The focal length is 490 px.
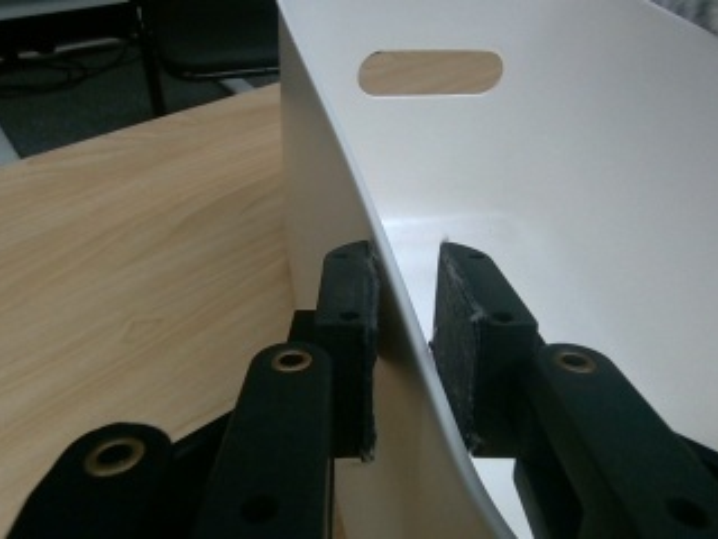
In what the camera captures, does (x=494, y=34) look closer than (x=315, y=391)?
No

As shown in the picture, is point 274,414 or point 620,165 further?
point 620,165

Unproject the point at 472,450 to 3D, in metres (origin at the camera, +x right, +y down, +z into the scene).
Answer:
(0.019, 0.030, 0.081)

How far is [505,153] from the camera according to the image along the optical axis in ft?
1.020

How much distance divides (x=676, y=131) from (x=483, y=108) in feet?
0.338

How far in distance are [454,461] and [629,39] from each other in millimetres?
273

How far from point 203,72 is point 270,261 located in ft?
2.459

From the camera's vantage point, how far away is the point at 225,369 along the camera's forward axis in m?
0.240

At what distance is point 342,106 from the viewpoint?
277 mm

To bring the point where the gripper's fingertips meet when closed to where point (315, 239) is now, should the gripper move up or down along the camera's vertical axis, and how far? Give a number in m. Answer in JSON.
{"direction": "up", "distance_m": 0.020}

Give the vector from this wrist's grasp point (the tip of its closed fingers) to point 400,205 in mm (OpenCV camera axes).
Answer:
(17, -49, 202)

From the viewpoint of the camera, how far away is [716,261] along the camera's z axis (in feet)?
0.750

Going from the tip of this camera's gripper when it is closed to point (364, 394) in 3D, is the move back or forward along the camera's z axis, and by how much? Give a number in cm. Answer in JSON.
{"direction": "back", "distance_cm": 3.4}

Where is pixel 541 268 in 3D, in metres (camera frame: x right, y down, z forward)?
(0.112, -0.001, 0.298)

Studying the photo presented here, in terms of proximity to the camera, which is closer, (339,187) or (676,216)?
(339,187)

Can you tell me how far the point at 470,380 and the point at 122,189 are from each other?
31.8 cm

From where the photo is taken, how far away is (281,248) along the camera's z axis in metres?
0.304

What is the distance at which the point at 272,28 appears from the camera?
1.002 meters

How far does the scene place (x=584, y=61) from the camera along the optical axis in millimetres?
276

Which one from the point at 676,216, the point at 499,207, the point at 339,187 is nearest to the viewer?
the point at 339,187

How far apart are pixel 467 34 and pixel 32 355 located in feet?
0.923

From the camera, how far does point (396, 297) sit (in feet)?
0.300

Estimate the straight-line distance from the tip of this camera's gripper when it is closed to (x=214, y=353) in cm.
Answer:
16.0

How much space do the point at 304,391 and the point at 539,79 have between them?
11.14 inches

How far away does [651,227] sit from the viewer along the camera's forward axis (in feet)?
0.846

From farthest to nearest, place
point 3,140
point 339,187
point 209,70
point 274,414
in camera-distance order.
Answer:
point 3,140, point 209,70, point 339,187, point 274,414

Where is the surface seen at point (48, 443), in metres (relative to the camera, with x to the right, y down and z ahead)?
(-0.133, 0.074, 0.207)
